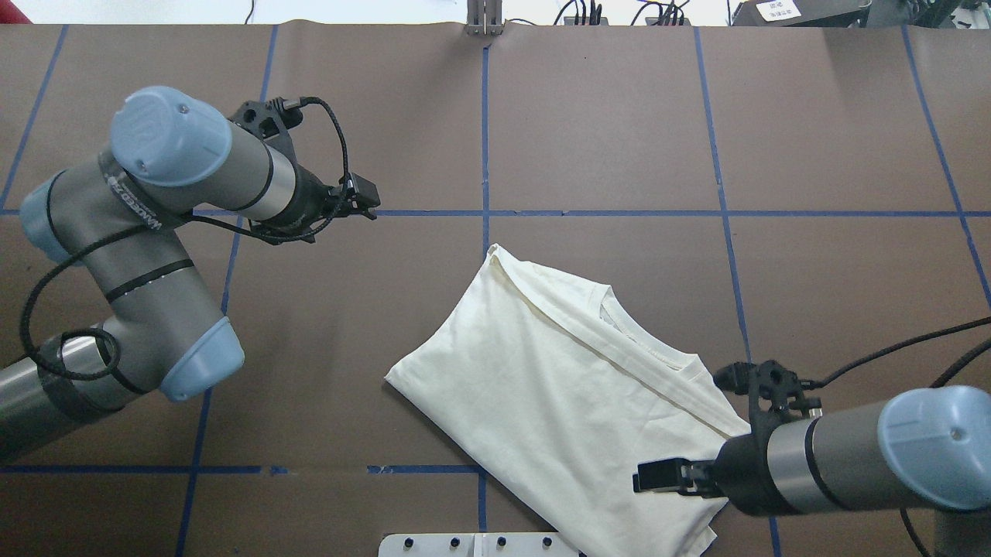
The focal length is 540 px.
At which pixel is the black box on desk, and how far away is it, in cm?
(747, 13), 112.1 cm
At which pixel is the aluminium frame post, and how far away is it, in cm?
(484, 17), 99.0 cm
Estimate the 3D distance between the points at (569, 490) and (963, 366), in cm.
63.3
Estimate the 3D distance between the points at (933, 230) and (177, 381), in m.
1.098
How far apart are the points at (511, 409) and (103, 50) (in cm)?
101.0
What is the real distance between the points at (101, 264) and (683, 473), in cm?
54.0
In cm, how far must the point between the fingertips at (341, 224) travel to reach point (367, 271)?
14.5
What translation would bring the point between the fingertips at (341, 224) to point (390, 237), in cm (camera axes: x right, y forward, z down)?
3.4, 16.0, 0.5
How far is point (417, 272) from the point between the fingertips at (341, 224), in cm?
16.8
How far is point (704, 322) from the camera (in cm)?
83.5
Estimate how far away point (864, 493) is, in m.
0.383
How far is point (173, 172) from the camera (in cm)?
42.0
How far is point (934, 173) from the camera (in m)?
0.936
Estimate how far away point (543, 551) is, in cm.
70.7
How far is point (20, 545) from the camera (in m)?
0.709
